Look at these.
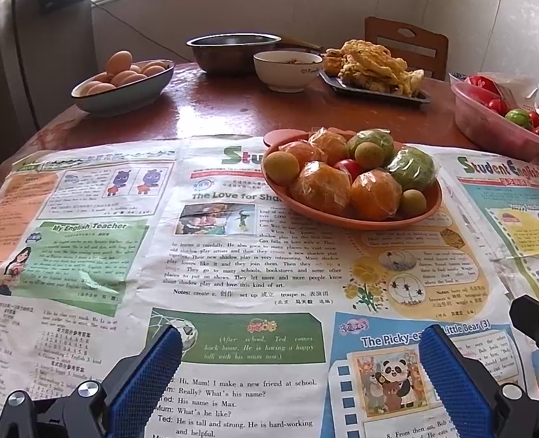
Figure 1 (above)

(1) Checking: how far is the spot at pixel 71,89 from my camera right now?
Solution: 802 mm.
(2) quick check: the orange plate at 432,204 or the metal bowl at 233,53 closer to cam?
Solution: The orange plate.
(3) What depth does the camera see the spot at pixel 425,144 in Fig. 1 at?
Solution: 350 mm.
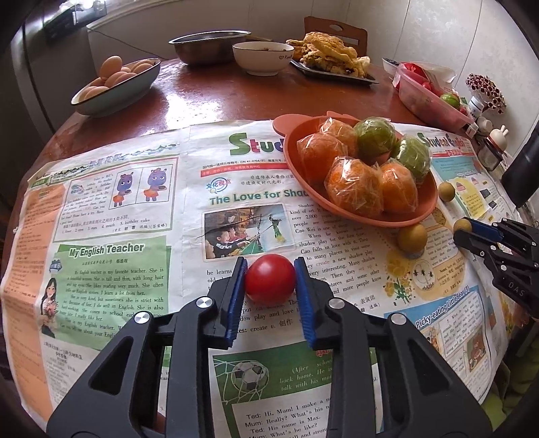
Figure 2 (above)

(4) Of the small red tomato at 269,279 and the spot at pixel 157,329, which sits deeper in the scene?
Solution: The small red tomato at 269,279.
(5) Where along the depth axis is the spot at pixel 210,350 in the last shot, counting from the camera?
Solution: 97 mm.
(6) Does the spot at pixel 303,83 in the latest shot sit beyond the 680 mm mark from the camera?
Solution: No.
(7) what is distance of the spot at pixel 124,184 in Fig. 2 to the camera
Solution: 156 mm.
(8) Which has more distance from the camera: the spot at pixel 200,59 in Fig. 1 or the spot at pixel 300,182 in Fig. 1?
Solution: The spot at pixel 200,59 in Fig. 1.
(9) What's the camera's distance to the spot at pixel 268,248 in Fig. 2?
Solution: 136 mm.
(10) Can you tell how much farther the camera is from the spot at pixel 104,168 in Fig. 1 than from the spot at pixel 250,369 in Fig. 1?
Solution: 138 mm.
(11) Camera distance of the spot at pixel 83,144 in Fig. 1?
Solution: 338 mm.
